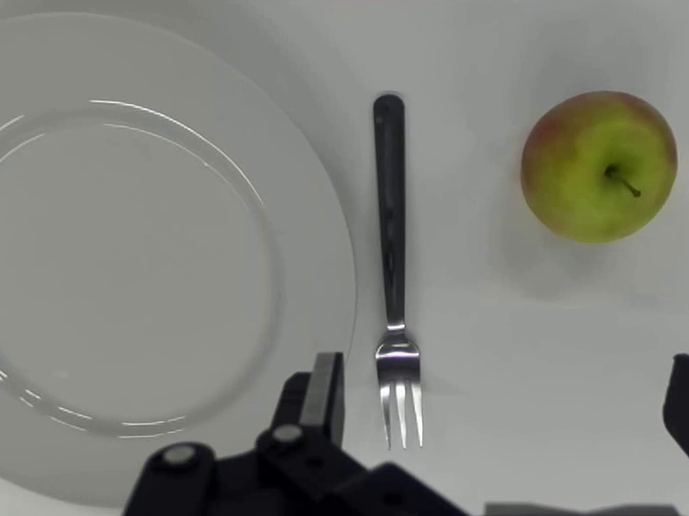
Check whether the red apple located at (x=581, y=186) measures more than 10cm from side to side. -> No.
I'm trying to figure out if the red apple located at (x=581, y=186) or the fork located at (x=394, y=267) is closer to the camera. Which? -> The red apple.
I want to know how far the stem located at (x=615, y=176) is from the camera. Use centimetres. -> 25.5cm.
